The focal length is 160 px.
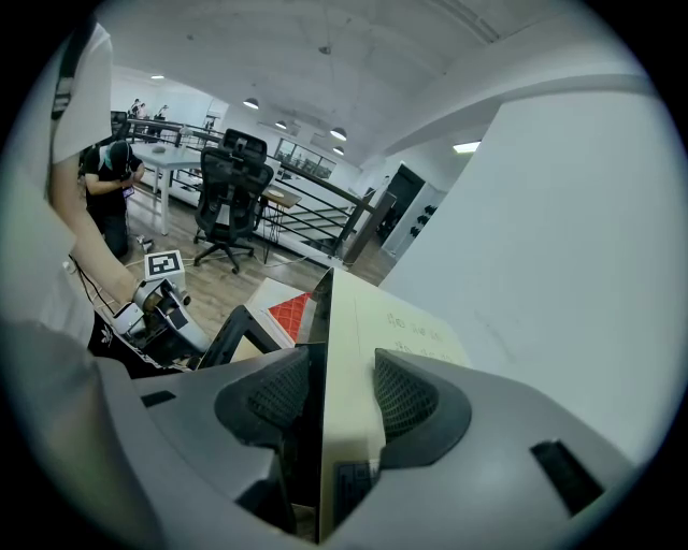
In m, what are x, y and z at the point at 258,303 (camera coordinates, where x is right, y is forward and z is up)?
(-0.235, 0.415, -0.096)

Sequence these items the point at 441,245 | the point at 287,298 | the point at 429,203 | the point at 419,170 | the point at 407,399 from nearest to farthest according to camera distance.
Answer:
the point at 407,399, the point at 287,298, the point at 441,245, the point at 419,170, the point at 429,203

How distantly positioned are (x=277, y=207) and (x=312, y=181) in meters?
0.49

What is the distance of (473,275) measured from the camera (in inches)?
19.09

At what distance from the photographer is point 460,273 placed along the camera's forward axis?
540 mm

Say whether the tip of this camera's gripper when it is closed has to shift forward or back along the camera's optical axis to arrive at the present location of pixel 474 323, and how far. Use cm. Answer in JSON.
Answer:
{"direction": "forward", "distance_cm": 30.4}

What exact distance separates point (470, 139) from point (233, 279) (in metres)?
4.08

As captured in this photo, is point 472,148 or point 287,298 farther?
point 472,148

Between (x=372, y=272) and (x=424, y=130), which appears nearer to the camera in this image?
(x=424, y=130)

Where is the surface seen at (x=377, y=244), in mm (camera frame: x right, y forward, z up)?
(1005, 4675, 718)

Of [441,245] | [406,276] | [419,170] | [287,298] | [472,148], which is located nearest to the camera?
[287,298]

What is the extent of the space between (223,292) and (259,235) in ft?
2.85

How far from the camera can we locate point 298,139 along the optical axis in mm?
3877

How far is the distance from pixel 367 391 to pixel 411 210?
486.3 cm

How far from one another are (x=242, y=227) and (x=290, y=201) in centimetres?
45.2

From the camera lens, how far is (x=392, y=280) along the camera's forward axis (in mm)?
950

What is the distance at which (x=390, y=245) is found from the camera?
4.66 meters

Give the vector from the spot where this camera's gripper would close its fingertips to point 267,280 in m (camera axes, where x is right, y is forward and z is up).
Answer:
(-0.242, 0.394, 0.013)

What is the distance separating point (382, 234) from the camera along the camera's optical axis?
4.99 meters

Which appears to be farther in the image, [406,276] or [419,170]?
[419,170]

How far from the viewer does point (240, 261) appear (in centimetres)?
151.6

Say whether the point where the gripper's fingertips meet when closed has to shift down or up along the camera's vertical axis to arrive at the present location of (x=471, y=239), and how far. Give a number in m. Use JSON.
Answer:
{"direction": "up", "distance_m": 0.172}

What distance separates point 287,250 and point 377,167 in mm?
3583

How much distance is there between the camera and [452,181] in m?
3.26

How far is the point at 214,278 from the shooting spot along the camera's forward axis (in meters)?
1.21

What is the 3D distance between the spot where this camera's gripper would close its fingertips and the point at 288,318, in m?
0.33

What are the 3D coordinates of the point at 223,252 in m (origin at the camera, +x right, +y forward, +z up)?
(-1.271, 1.481, 0.166)
